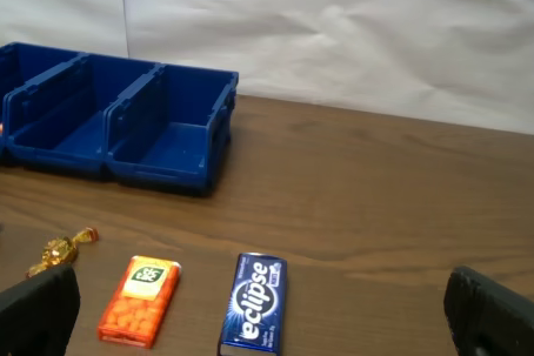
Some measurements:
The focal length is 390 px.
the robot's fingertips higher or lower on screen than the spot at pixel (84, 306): higher
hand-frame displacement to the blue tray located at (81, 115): left: 23.6 cm, then down: 11.7 cm, then forward: 36.2 cm
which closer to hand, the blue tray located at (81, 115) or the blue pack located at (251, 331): the blue pack
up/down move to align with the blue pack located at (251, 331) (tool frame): down: 14.2 cm
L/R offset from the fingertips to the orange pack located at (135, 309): left: 9.0 cm
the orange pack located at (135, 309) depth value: 25.9 cm
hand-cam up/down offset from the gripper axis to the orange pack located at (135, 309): down: 14.5 cm
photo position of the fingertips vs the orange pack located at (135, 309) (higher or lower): higher
